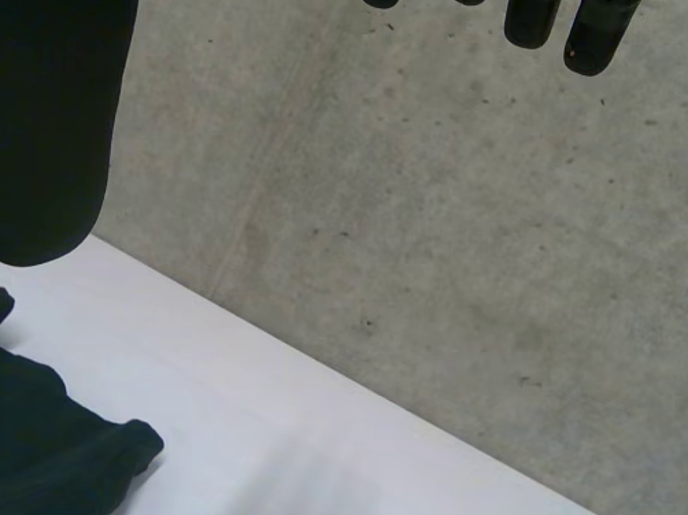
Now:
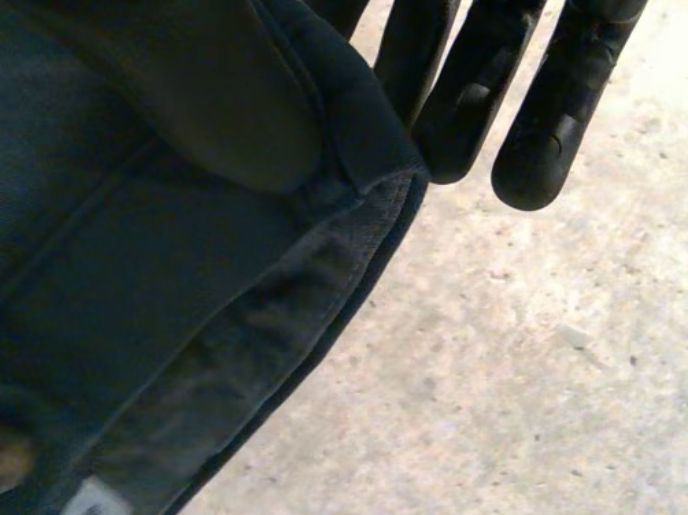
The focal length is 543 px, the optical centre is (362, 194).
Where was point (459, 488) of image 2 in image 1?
[534, 176]
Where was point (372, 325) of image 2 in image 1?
[397, 48]
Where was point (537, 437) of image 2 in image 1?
[603, 101]
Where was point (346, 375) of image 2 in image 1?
[386, 109]
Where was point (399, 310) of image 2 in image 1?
[422, 22]
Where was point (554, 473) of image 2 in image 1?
[627, 129]
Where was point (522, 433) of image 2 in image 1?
[586, 102]
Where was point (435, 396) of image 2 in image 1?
[485, 97]
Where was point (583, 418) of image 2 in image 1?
[647, 66]
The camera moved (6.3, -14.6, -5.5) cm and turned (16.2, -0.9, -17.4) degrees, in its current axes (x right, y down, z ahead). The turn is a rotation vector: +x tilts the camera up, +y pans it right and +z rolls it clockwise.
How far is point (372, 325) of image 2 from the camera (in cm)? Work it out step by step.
In image 1: (397, 48)
Lens distortion: small
Corrected for the turn = (397, 48) rotated by (-16.2, 0.9, 17.4) degrees = (422, 220)
Parallax in y = 220 - 325 = -105 px
Pixels from centre = 220 - 194 = 26 px
Depth = (focal length · move down - pixels from centre · move ahead) / parallax = (543 · (-14.6) - 26 · (-5.5)) / (-105) = (-7927.8 - (-143)) / (-105) = -7784.8 / (-105) = 74.1 cm
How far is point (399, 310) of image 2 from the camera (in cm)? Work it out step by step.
In image 1: (422, 22)
Lens distortion: small
Corrected for the turn = (422, 22) rotated by (-16.2, 0.9, 17.4) degrees = (452, 204)
Parallax in y = 204 - 310 = -106 px
Pixels from centre = 204 - 194 = 10 px
Depth = (focal length · move down - pixels from centre · move ahead) / parallax = (543 · (-14.6) - 10 · (-5.5)) / (-106) = (-7927.8 - (-55)) / (-106) = -7872.8 / (-106) = 74.3 cm
